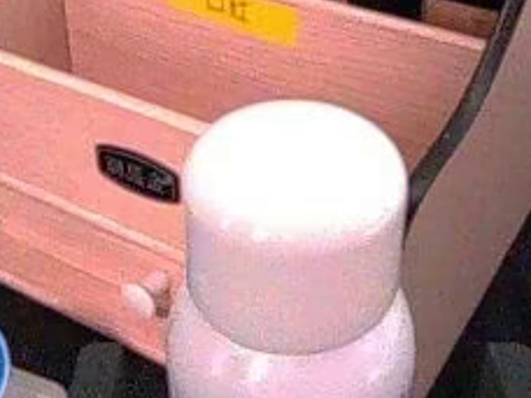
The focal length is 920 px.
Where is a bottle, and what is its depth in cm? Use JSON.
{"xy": [292, 322], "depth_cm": 13.8}
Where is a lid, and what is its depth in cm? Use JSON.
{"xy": [296, 182], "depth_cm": 13.6}
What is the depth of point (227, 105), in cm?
31.5
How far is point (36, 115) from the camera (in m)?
0.281
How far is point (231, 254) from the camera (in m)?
0.136
